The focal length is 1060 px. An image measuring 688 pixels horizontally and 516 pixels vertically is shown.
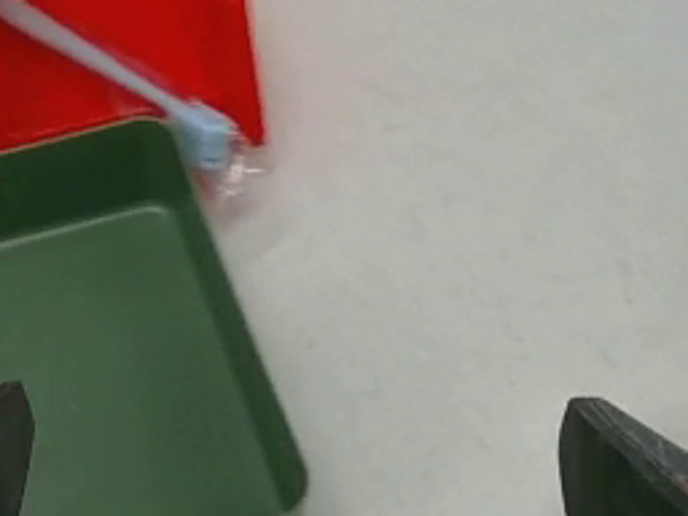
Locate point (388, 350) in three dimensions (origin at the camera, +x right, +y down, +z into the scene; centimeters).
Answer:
(1.9, 4.0, 45.9)

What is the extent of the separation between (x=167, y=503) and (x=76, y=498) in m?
0.036

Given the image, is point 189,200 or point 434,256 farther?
point 434,256

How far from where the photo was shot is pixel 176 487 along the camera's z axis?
16.30 inches

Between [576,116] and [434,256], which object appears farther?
[576,116]

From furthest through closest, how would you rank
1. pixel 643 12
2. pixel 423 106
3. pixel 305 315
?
pixel 643 12 > pixel 423 106 > pixel 305 315

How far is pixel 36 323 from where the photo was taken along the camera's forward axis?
447mm

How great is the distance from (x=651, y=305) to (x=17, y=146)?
0.956ft

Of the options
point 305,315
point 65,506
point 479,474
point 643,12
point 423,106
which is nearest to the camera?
point 65,506

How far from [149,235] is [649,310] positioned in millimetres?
229

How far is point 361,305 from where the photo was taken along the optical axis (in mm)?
470

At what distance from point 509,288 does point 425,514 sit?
4.57 inches

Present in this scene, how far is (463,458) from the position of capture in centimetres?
43.5

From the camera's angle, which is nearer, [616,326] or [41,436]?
[41,436]

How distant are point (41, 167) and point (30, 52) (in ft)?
0.359

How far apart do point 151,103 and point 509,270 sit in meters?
0.177

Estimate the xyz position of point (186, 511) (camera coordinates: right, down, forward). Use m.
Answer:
(-0.061, 0.099, 0.409)

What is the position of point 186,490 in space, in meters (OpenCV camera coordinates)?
(-0.062, 0.092, 0.414)

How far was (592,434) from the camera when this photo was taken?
130mm

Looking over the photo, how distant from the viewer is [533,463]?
436 mm

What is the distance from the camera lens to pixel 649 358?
469 millimetres

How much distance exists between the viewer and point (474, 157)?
1.715ft

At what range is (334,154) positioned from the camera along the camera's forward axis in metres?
0.515
